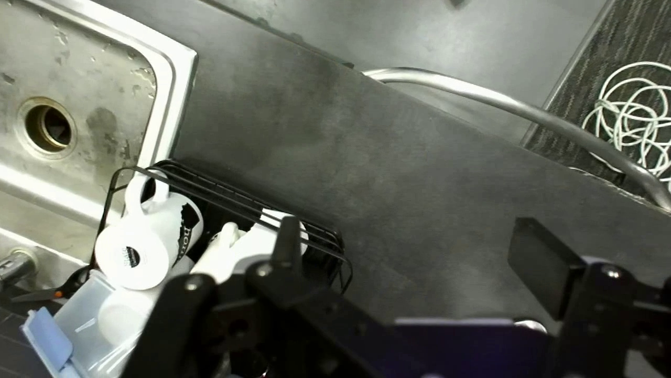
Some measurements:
Prompt: Could you check if the white mug at 160,228 is closer to the camera than 100 cm? True or false?
Response: true

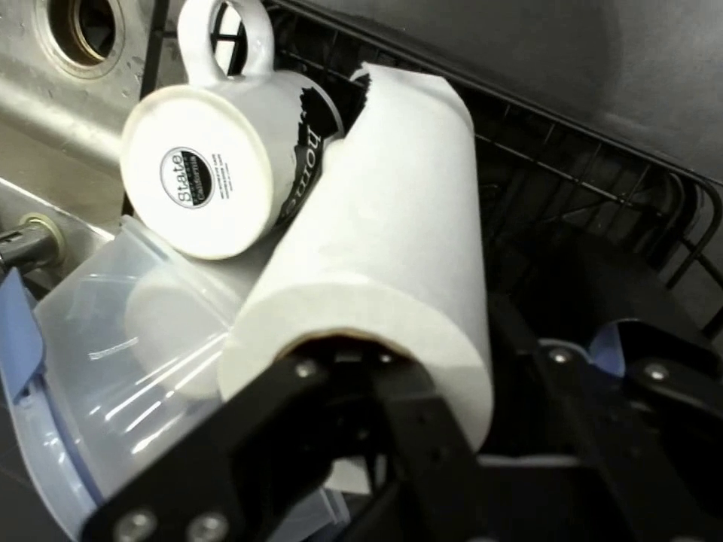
Prompt: Could you check if the white mug at 196,174 is closer to the camera than 10 cm? True or false?
Response: false

